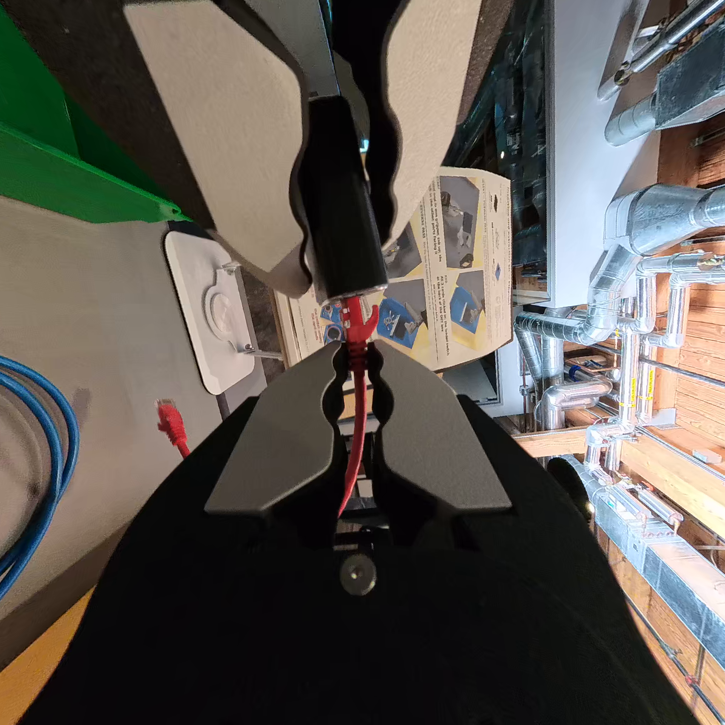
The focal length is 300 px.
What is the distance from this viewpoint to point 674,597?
201.3 cm

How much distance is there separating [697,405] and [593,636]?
3.762 m

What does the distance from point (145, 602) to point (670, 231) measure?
290.7cm

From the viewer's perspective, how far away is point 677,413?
108.20 inches

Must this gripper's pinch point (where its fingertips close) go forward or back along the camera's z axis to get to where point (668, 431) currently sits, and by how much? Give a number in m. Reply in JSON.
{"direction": "forward", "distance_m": 2.576}

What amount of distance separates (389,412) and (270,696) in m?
0.062

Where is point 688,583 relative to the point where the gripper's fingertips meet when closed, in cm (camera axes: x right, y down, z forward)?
(205.5, 139.9, 177.3)

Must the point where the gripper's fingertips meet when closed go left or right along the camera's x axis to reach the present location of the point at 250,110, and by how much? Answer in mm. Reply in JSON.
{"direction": "left", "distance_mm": 22}

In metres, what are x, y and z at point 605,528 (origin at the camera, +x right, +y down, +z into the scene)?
(2.117, 1.443, 2.650)

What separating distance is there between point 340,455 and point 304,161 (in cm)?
8.5

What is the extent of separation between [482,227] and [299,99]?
0.477m

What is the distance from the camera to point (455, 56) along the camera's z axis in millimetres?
77

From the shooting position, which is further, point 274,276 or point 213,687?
point 274,276

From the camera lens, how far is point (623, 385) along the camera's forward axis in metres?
2.517

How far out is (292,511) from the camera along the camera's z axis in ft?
0.218

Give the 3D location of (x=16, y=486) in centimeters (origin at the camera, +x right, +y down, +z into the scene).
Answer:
(-23.5, 8.4, 20.7)

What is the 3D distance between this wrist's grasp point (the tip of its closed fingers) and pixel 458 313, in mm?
362

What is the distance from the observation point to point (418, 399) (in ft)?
0.309

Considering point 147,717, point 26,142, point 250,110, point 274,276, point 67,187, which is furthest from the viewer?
point 67,187

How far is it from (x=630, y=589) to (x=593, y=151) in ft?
14.345

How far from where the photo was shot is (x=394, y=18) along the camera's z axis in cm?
6.4

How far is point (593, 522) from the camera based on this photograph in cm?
324.6

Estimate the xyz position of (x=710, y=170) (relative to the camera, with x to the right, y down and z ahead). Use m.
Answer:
(2.546, -1.401, 2.223)

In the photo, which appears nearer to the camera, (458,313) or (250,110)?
(250,110)

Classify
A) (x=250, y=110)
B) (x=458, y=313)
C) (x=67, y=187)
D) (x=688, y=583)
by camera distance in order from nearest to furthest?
1. (x=250, y=110)
2. (x=67, y=187)
3. (x=458, y=313)
4. (x=688, y=583)

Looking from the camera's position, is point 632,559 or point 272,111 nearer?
point 272,111

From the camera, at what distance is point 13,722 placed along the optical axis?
0.502ft
